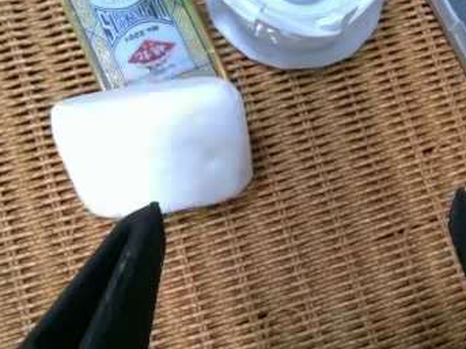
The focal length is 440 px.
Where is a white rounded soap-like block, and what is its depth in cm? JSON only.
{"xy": [152, 145], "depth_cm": 18.7}
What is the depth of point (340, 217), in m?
0.245
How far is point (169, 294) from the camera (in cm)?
23.2
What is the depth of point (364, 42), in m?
0.255
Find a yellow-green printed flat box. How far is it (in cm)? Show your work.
Location: (133, 31)
Opposite edges: (79, 37), (197, 22)
Size in pixels = √((197 − 79)² + (37 − 22)²) = 119 px
Physical size ≈ 6.1 cm
Distance = focal length × physical size ÷ size in pixels = 440 × 6.1 ÷ 119 = 22.6 cm
